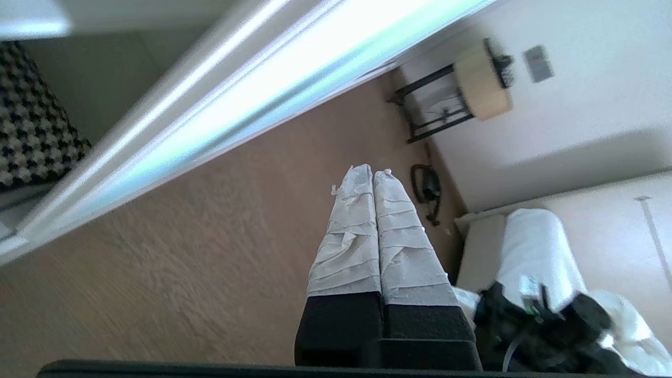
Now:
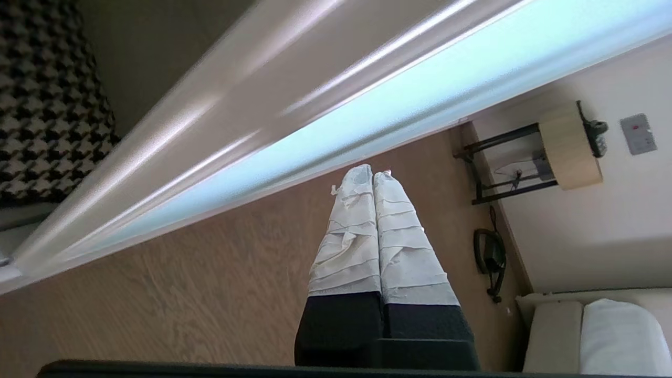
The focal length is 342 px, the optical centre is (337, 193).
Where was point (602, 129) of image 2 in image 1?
[506, 62]
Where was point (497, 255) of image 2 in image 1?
[433, 185]
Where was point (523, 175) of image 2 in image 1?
[450, 111]
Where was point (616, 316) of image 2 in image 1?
[528, 220]
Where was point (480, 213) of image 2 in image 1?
[415, 150]
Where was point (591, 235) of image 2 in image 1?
[509, 157]
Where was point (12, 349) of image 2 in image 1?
[25, 303]
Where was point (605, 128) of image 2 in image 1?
[509, 61]
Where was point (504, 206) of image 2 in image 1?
[436, 141]
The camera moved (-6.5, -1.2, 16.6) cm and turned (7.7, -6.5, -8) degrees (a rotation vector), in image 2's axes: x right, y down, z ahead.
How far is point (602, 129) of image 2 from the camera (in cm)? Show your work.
Same point in image 1: (506, 62)
Lens distortion: small
Corrected for the turn = (506, 62) rotated by (-7.7, 6.5, 8) degrees = (564, 133)
Shift in x = 564 − 602 = -38 px
Pixels from centre = 564 − 337 = 227 px
Depth = (focal length × move right − pixels from centre × move ahead) ÷ shift = (342 × (-6.5) − 227 × 16.6) ÷ (-38) = (-2223 − 3768.2) ÷ (-38) = -5991.2 ÷ (-38) = 157.7 cm
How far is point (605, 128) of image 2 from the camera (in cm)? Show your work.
Same point in image 1: (509, 61)
Lens distortion: small
Corrected for the turn = (509, 61) rotated by (-7.7, 6.5, 8) degrees = (567, 133)
Shift in x = 567 − 605 = -38 px
Pixels from centre = 567 − 337 = 230 px
Depth = (focal length × move right − pixels from centre × move ahead) ÷ shift = (342 × (-6.5) − 230 × 16.6) ÷ (-38) = (-2223 − 3818) ÷ (-38) = -6041 ÷ (-38) = 159.0 cm
